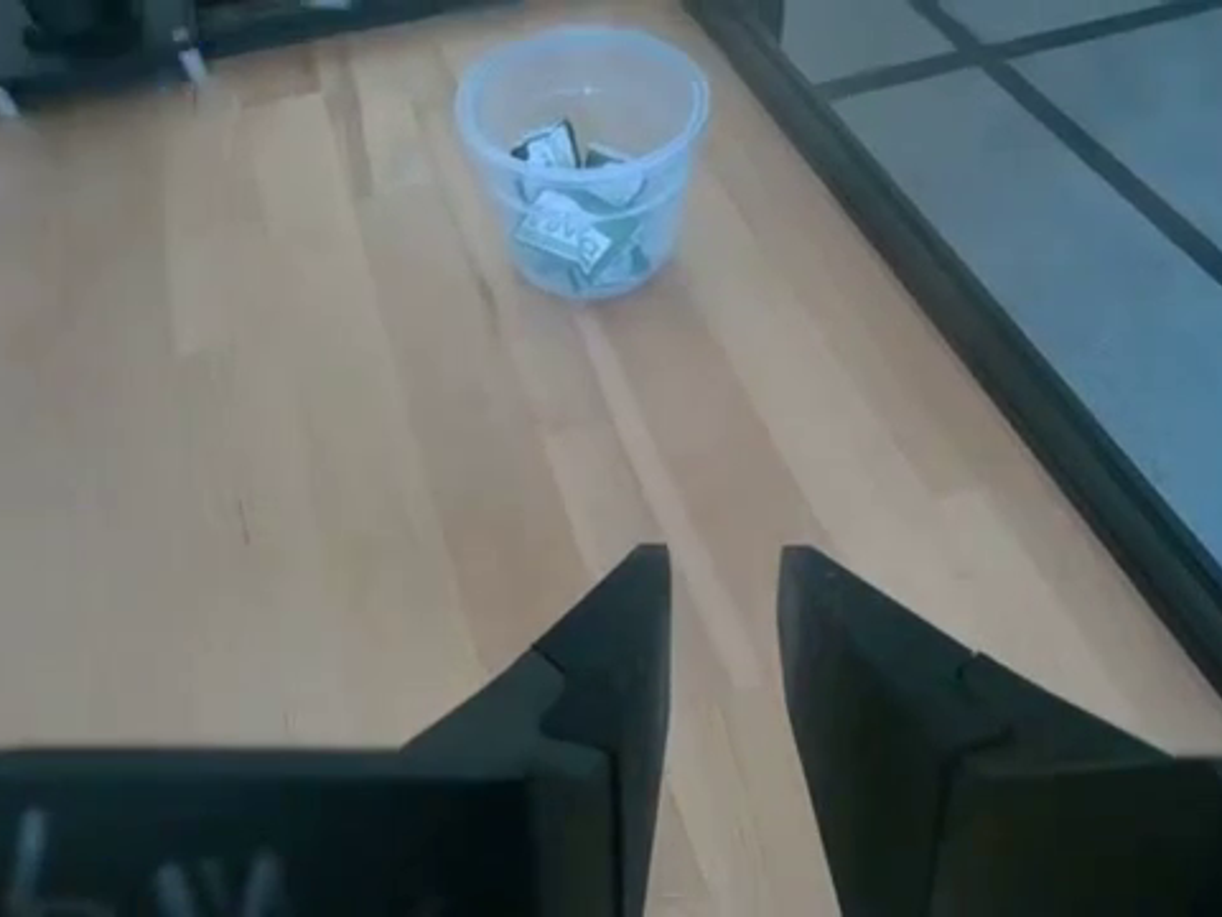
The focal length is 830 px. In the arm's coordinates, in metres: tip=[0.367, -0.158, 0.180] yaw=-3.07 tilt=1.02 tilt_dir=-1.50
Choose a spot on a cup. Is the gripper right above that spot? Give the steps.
Cup: at (579, 149)
Spot straight below the gripper: (678, 878)
Gap right in the image ≈ -0.045 m
Gap up in the image ≈ 0.318 m
Image right, in the arm's axes = (cos(yaw), sin(yaw)) = (cos(-3.07), sin(-3.07)) = (-0.997, -0.072)
Image up, in the arm's axes = (-sin(yaw), cos(yaw)) = (0.072, -0.997)
Move = gap right × image right + gap up × image up = -0.045 × (-0.997, -0.072) + 0.318 × (0.072, -0.997) = (0.068, -0.314) m
New position = tip + move = (0.367, -0.158) + (0.068, -0.314) = (0.435, -0.472) m
Distance to move = √(0.068² + (-0.314)²) = 0.321 m
Lined up (within 0.02 m)? 0.321 ≥ 0.02, so no
